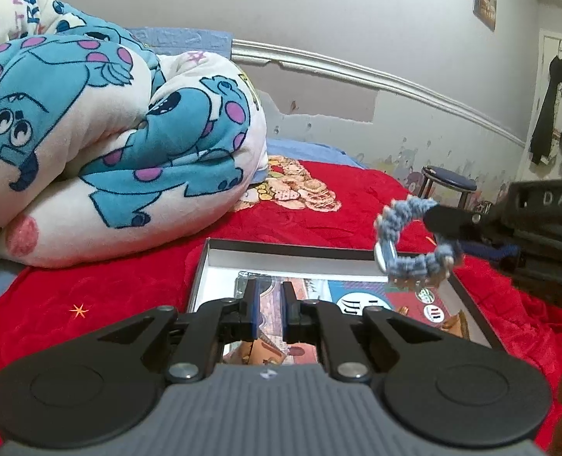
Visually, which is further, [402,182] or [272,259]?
[402,182]

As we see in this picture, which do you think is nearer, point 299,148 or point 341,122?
point 299,148

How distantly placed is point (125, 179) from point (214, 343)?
30.0cm

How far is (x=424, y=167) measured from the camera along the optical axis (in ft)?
4.104

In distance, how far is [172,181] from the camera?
1.080 ft

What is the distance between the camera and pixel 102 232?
287 millimetres

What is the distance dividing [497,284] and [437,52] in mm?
1483

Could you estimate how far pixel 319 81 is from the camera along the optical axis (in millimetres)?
1124

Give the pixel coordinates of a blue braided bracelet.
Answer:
(414, 242)

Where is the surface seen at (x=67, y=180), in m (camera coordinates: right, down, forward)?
(-0.273, -0.058, 0.294)

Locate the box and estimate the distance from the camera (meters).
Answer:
[211,266], 0.333 meters

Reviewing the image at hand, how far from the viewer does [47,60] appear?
0.210 m

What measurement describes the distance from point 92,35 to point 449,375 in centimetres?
62.4

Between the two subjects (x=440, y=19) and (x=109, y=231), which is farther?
(x=440, y=19)

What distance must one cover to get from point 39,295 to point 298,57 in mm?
1181

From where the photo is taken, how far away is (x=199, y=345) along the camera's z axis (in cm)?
7.1

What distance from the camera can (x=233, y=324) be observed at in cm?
9.7

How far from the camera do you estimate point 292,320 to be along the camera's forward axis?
0.099 meters

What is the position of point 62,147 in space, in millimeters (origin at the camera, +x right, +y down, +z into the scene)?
(-243, -88, 245)
